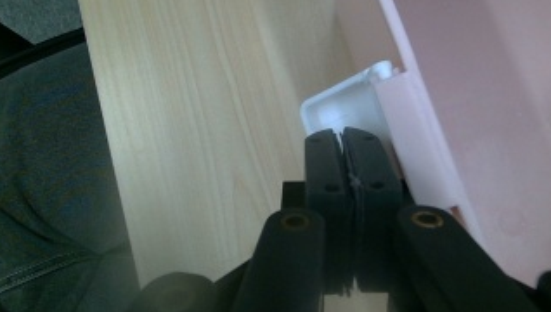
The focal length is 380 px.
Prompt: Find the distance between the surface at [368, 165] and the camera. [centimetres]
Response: ~8.5 cm

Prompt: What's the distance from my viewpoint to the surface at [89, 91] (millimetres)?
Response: ~324 mm

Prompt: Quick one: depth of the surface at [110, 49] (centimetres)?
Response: ~24.5 cm

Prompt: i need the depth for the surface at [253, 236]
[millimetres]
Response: ~220 mm

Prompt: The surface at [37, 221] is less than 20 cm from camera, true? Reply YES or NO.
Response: NO

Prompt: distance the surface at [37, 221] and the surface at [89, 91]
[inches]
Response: ~4.6 in

